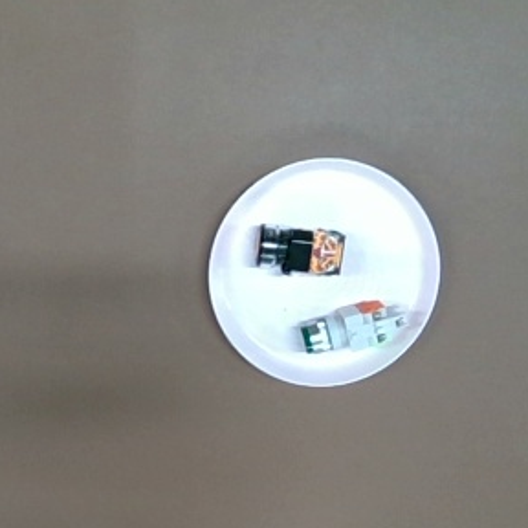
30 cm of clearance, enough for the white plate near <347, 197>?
Yes.
